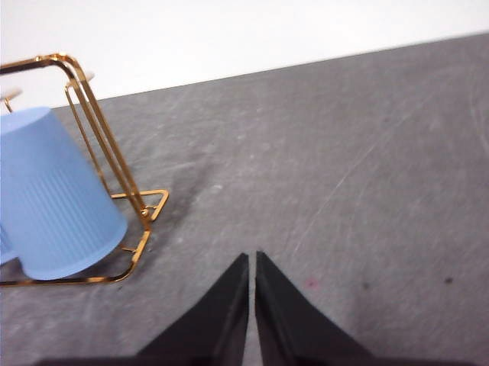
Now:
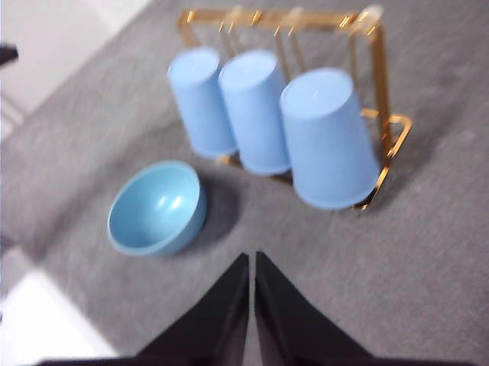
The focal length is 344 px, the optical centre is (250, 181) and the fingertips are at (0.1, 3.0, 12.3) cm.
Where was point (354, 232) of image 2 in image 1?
[113, 307]
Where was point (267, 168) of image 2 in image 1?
out of view
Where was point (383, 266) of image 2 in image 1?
[149, 331]
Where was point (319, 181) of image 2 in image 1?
[47, 237]
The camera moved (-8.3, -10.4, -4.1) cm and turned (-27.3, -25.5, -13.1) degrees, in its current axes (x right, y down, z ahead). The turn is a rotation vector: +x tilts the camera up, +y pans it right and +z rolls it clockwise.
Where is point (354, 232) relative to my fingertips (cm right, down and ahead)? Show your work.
Match in image 1: (113, 307)
Lens distortion: small
With the camera's turn undone = (113, 307) rotated by (27.3, 25.5, 13.1) degrees = (272, 120)
Parallax in y = 120 - 232 = -112 px
Pixels from centre = 120 - 181 = -61 px
Depth = (focal length × move down - pixels from centre × move ahead) / parallax = (344 × (-10.4) - (-61) × (-4.1)) / (-112) = (-3577.6 - 250.1) / (-112) = -3827.7 / (-112) = 34.2 cm
Right of the camera = (x - centre x) × depth / focal length = (354 - 250) × 34.2 / 344 = 10.3 cm
Down from the camera = (y - centre y) × depth / focal length = (232 - 181) × 34.2 / 344 = 5.1 cm
Offset = (right, down, depth) - fingertips = (10.3, 5.1, 34.2) - (0.1, 3.0, 12.3) = (10.2, 2.1, 21.9) cm
Between the fingers? no
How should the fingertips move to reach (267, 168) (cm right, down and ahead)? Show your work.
Match in image 1: out of view, so can't triangulate
Depth ≈ 37.0 cm
Right of the camera = (x - centre x) × depth / focal length = (267 - 250) × 37.0 / 344 = 1.8 cm
Down from the camera = (y - centre y) × depth / focal length = (168 - 181) × 37.0 / 344 = -1.4 cm
Offset = (right, down, depth) - fingertips = (1.8, -1.4, 37.0) - (0.1, 3.0, 12.3) = (1.7, -4.4, 24.7) cm
Between the fingers? no
